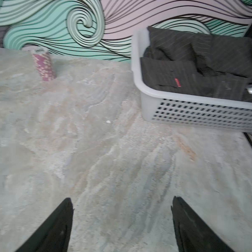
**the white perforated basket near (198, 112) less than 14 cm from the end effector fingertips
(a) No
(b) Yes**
(a)

